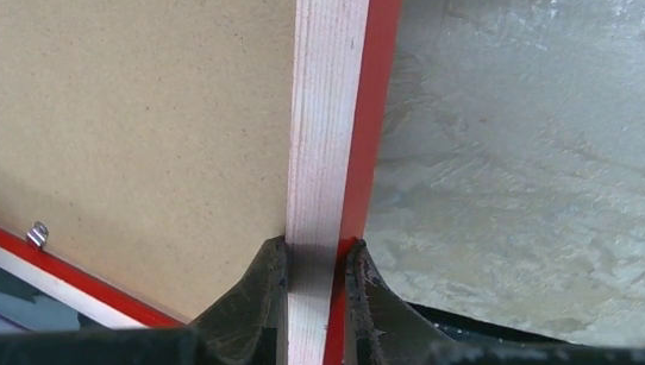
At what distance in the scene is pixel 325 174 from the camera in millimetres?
115

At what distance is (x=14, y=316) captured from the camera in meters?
0.54

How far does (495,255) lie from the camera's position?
0.26 m

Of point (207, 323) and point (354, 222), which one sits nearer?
point (207, 323)

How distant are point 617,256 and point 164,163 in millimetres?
202

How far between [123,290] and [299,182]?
0.14 m

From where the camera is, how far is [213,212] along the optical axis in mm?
166

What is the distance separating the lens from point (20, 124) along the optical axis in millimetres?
191

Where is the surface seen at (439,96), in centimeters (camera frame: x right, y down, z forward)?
(4.8, -3.5, 21.2)

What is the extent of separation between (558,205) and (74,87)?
19.9 cm

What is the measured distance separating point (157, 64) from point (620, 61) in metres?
0.16

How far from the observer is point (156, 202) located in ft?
0.58

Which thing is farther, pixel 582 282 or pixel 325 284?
pixel 582 282

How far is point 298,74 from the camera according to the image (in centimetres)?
10.4

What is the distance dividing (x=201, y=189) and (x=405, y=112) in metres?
0.10

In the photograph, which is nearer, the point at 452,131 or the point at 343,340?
the point at 343,340

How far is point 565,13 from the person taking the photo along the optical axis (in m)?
0.17

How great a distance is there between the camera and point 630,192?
0.694ft

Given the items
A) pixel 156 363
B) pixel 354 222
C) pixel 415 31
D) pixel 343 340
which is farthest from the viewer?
pixel 415 31

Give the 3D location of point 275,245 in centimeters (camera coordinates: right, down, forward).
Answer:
(-1.2, 1.6, 12.9)

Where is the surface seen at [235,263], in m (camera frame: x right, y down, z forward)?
(-0.029, 0.027, 0.175)

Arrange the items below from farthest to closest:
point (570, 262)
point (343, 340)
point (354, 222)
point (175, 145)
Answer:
point (570, 262) > point (175, 145) > point (354, 222) > point (343, 340)

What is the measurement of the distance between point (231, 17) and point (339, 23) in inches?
1.60
